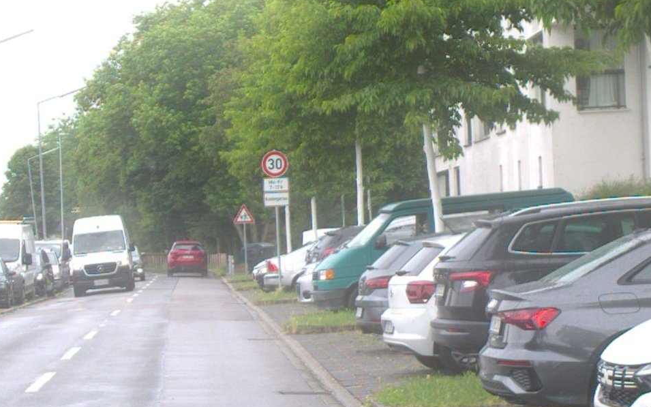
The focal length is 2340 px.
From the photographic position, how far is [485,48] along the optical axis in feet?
118

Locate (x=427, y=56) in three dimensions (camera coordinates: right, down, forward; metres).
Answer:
(1.51, -2.15, 34.73)

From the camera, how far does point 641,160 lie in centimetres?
6178

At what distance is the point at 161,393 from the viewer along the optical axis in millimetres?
24688

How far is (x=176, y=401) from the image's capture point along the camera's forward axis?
2354 cm

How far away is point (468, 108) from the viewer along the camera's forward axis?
35.5 m

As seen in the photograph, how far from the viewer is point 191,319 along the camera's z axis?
53843mm

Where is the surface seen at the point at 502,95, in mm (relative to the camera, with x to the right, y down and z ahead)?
(2754, -1677, 36828)

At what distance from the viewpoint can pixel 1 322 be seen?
58.1 m

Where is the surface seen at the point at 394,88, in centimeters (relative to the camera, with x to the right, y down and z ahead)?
(112, -186, 3834)

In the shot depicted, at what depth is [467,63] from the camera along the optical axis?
118ft

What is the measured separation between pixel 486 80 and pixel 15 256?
87.1ft

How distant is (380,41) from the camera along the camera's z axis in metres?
35.8
